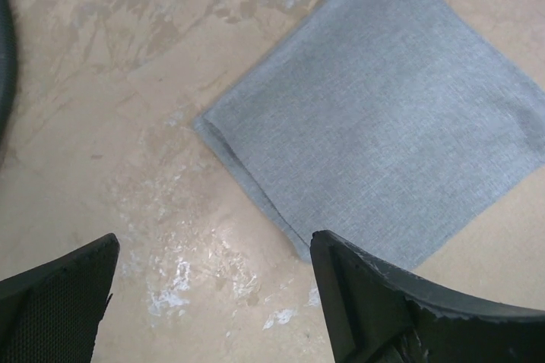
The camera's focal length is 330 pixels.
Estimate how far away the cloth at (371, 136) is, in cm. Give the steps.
Actual size ~ 26.7 cm
Edge pixels: (274, 221), (484, 40)
Size in pixels = sqrt((484 - 274)**2 + (221 - 40)**2) = 277 px
Distance = focal length * actual size / size in pixels = 330 * 26.7 / 277 = 31.8 cm
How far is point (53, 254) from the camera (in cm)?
34.7
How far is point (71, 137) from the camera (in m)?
0.343
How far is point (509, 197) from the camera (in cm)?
31.1
